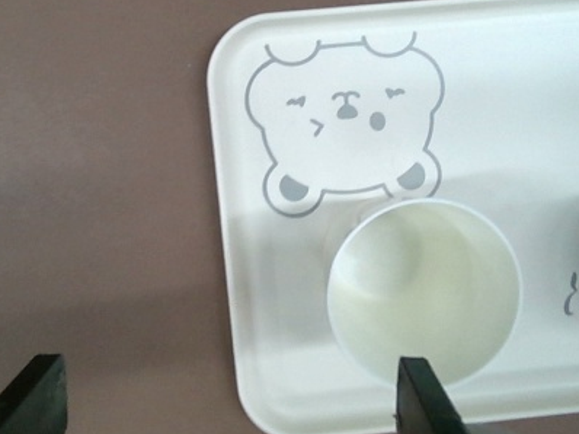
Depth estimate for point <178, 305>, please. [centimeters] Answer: Maybe 30.3 cm.
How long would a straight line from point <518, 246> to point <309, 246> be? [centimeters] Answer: Roughly 11.3 cm.
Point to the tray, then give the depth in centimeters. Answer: <553, 109>, 29.7 cm
